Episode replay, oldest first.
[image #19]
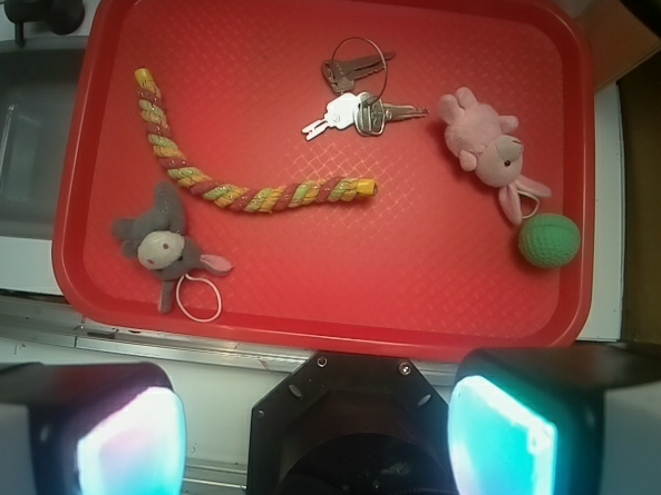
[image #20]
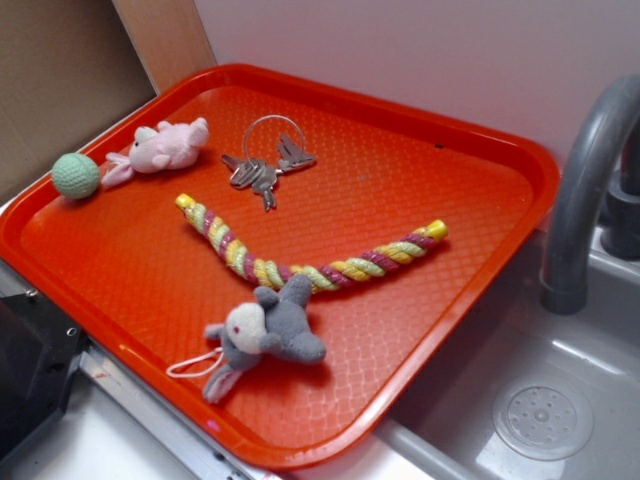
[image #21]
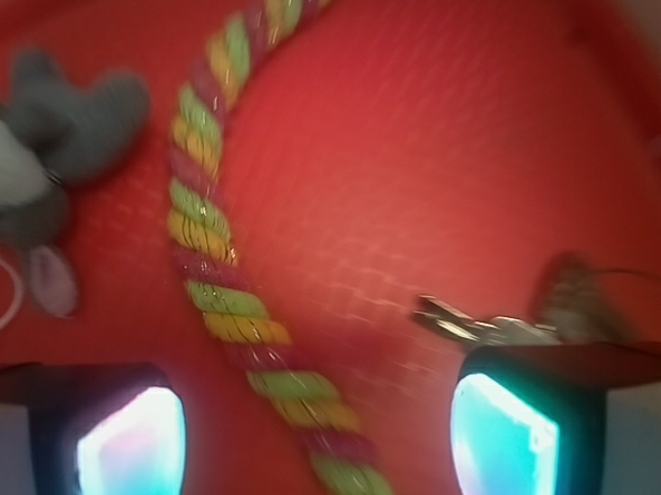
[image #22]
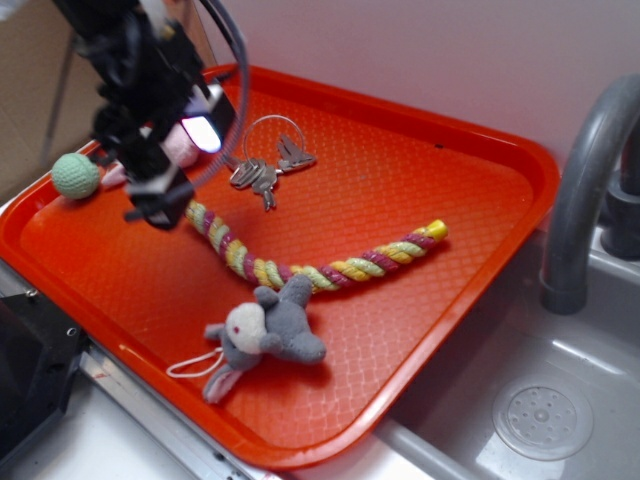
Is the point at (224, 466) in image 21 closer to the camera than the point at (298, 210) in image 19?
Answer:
yes
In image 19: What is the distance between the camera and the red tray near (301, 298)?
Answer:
28.3 centimeters
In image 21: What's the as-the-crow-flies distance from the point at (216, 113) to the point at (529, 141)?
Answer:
12.0 centimeters
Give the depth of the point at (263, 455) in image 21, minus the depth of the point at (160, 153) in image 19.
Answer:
-15.3 centimeters
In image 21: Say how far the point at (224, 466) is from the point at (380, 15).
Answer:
18.1 centimeters
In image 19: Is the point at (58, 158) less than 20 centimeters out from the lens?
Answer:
no
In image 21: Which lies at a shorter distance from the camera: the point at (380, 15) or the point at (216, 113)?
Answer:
the point at (216, 113)
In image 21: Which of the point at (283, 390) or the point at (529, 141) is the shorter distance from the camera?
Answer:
the point at (283, 390)
